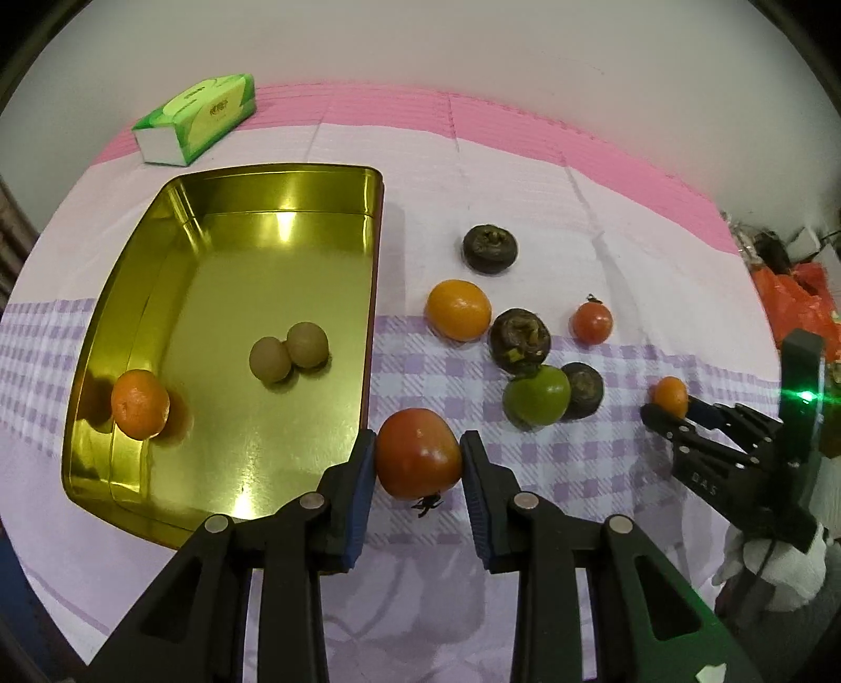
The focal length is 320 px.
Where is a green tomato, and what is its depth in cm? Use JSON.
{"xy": [536, 395], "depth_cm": 17.1}
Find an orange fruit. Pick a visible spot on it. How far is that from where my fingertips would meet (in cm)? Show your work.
Where the fingertips would meet: at (417, 441), depth ≈ 13.1 cm
Orange fruit: at (459, 310), depth ≈ 18.6 cm
Ahead = object depth − fingertip depth = 18.6 − 13.1 = 5.5 cm
Right of the fingertips ≈ 2.4 cm
Down from the fingertips ≈ -6.2 cm
Total distance = √(ahead² + right² + down²) = √(5.5² + 2.4² + (-6.2)²) = 8.6 cm
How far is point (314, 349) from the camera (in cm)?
17.1
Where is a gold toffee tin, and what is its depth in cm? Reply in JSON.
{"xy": [158, 237], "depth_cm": 17.5}
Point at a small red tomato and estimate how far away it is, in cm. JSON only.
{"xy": [593, 323], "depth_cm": 21.0}
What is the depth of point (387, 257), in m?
0.226
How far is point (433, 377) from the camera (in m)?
0.195
